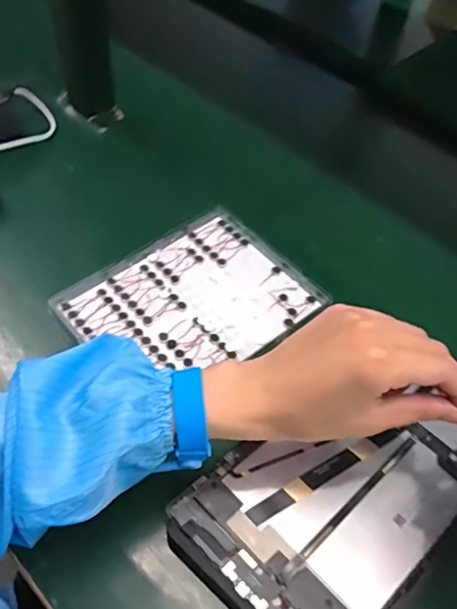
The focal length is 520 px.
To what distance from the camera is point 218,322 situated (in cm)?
48.3

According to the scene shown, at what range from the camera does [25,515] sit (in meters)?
0.284

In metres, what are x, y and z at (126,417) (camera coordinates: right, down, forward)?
(-0.060, 0.067, 0.296)

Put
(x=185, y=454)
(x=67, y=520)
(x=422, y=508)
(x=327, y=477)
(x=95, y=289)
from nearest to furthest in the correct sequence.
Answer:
(x=67, y=520) → (x=185, y=454) → (x=327, y=477) → (x=422, y=508) → (x=95, y=289)

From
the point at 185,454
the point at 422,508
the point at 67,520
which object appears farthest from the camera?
the point at 422,508

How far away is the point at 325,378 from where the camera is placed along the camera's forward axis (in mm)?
292

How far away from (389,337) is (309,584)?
17.1 centimetres

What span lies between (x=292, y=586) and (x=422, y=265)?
0.475 m

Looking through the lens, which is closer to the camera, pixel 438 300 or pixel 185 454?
pixel 185 454

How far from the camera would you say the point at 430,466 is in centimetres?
45.1

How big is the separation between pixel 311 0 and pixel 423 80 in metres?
0.886

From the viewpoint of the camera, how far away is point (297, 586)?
0.322 m

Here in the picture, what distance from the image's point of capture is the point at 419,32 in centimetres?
110.8

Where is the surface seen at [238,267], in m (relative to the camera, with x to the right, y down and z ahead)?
(0.008, -0.034, 0.528)

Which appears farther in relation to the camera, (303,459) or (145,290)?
(145,290)

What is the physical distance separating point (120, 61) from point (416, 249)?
441 mm

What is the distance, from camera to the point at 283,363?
1.039 feet

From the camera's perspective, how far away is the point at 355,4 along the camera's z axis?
56.47 inches

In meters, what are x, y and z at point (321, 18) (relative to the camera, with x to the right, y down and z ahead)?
(0.238, -0.733, 1.478)

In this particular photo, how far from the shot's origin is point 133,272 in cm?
51.4

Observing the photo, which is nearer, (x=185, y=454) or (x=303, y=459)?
(x=185, y=454)

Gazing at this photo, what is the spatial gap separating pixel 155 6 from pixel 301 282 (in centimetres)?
65.6

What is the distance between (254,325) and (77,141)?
35.2 cm
